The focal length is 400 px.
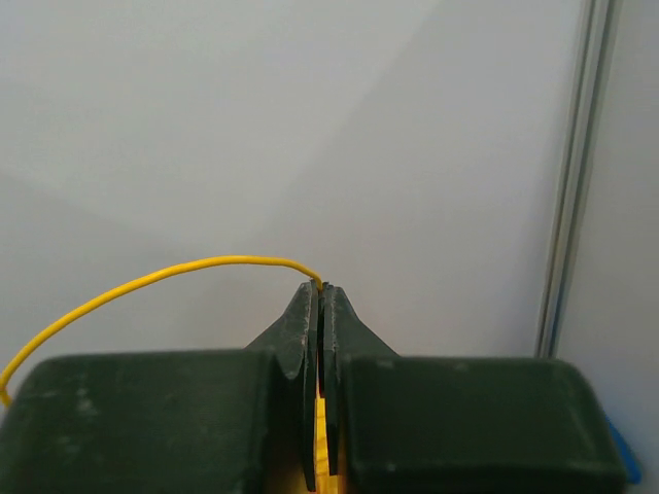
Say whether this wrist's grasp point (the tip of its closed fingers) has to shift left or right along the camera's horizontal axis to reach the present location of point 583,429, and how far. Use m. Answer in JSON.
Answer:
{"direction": "right", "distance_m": 0.022}

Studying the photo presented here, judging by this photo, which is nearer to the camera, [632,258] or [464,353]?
[632,258]

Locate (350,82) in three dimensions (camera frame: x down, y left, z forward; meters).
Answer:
(-0.219, -0.026, 0.539)

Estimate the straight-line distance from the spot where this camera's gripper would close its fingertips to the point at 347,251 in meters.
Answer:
0.51

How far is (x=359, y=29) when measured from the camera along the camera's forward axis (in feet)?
1.68

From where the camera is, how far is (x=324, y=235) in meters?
0.64

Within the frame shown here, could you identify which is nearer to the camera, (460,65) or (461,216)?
(460,65)

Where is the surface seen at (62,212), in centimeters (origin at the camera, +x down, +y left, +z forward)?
(-4.8, 38.0, 56.4)

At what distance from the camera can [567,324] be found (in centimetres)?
73.3

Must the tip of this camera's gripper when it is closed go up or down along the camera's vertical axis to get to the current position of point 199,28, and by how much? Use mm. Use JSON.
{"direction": "up", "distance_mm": 285}

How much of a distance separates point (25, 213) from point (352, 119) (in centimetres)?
47.6

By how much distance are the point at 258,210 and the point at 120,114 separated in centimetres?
21.9

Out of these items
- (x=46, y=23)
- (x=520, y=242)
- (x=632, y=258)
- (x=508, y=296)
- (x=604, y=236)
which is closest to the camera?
(x=46, y=23)

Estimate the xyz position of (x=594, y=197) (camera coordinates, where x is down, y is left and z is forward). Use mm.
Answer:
(-75, -401, 608)

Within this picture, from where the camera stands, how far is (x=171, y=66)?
0.50 meters

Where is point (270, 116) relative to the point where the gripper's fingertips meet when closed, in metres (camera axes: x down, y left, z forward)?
(-0.194, 0.079, 0.395)

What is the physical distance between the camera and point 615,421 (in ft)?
2.14

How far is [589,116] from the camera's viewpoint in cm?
58.3

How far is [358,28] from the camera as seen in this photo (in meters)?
0.51

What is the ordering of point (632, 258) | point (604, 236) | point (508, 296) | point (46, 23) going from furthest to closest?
point (508, 296)
point (604, 236)
point (632, 258)
point (46, 23)

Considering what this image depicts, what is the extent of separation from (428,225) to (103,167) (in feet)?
1.60

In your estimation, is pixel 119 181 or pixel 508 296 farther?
pixel 508 296

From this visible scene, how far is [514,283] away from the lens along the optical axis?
0.74m

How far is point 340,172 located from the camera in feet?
1.94

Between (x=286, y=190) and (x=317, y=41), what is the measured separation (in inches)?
8.01

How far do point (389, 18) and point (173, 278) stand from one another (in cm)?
48.8

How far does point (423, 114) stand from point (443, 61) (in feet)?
0.24
